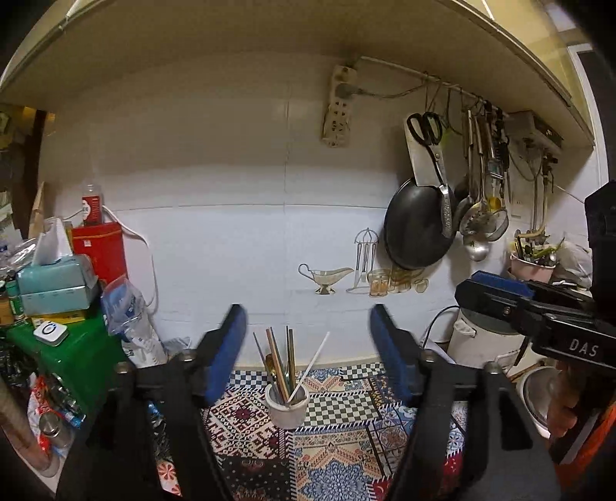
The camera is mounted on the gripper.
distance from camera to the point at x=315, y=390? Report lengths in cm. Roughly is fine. 55 centimetres
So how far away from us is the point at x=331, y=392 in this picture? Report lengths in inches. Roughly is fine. 21 inches
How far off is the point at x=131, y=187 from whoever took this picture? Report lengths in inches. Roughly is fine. 18 inches
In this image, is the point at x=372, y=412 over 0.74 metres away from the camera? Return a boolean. false
